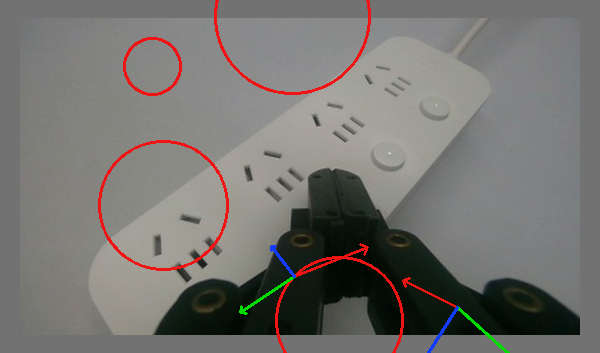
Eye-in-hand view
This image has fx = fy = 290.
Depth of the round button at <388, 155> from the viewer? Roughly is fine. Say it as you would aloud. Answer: one hundred twenty-six millimetres
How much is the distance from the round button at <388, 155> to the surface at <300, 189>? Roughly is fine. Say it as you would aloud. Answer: forty-two millimetres
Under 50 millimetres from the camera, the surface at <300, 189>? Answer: no
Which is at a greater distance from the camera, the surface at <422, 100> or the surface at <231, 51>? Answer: the surface at <231, 51>
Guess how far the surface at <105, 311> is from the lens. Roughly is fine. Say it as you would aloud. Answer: ninety millimetres
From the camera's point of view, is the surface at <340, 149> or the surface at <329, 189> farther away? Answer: the surface at <340, 149>
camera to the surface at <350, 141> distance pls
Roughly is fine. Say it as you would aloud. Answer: one hundred thirty-one millimetres
